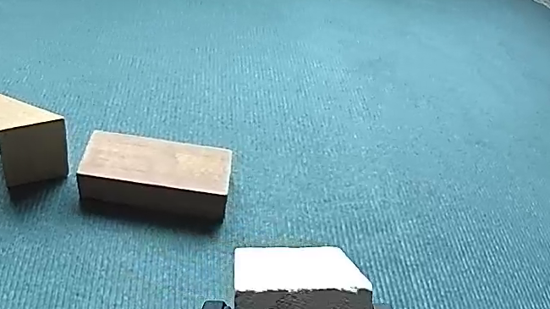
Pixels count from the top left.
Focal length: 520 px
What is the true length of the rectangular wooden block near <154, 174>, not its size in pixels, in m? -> 0.060 m
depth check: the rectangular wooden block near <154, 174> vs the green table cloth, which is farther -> the green table cloth
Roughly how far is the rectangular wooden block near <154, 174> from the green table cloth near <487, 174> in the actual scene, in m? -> 0.172 m
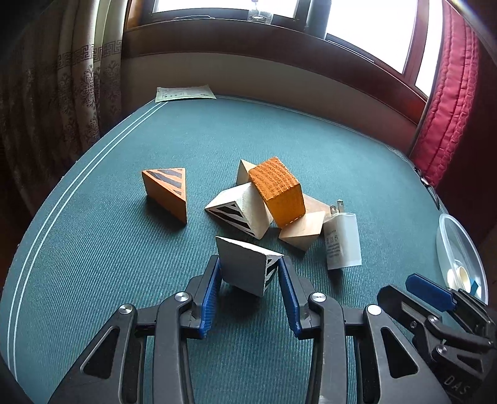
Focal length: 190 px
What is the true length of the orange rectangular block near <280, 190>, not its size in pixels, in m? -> 0.058 m
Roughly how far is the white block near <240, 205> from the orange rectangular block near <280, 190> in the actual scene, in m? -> 0.033 m
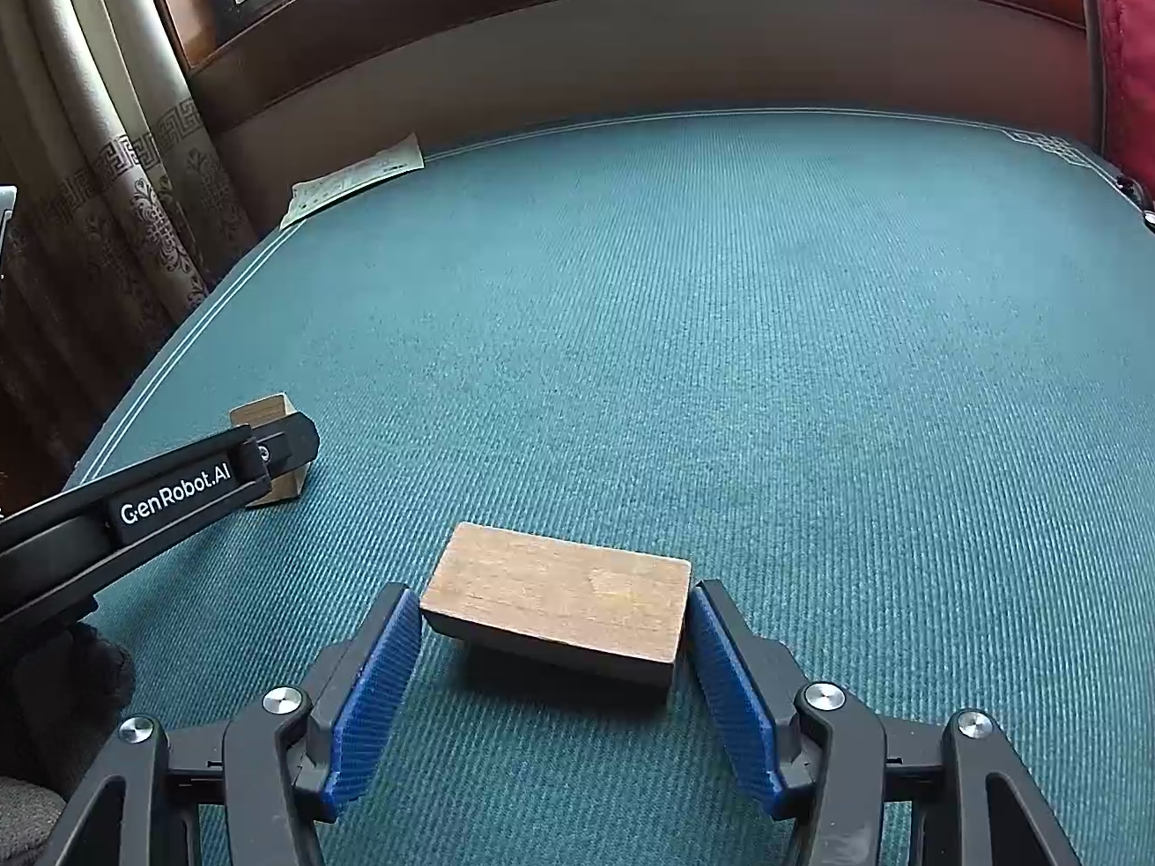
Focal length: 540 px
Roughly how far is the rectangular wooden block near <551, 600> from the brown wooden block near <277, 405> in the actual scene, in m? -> 0.134 m
